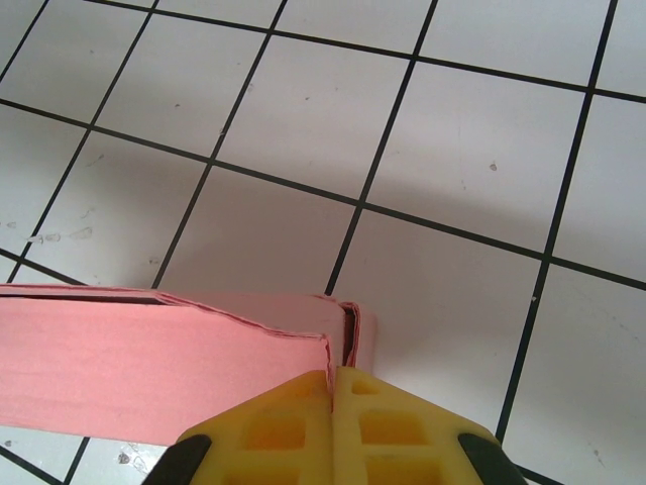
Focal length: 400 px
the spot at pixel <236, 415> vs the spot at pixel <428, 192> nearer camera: The spot at pixel <236, 415>
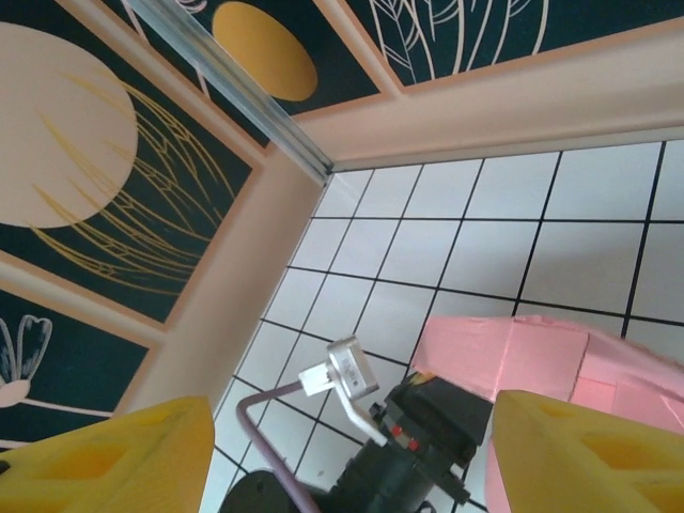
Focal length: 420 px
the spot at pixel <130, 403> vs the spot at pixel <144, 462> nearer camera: The spot at pixel <144, 462>
